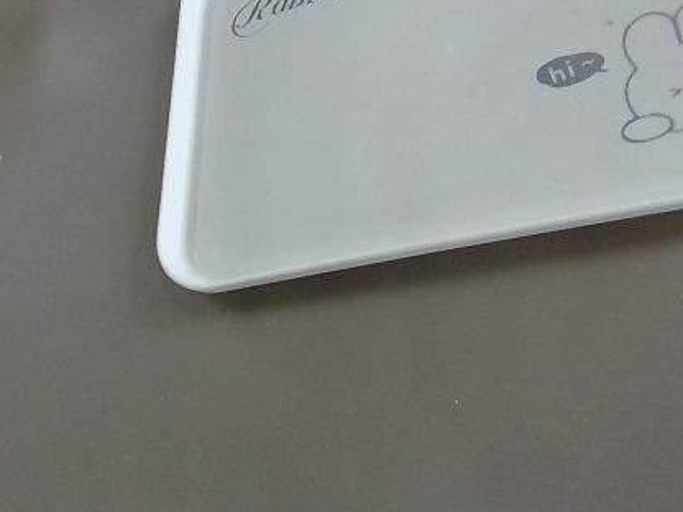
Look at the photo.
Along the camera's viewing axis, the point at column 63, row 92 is 47 cm out.
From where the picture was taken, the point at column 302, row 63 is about 40 cm away.
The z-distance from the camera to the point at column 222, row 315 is 36 cm.
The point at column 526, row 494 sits 28 cm from the camera.
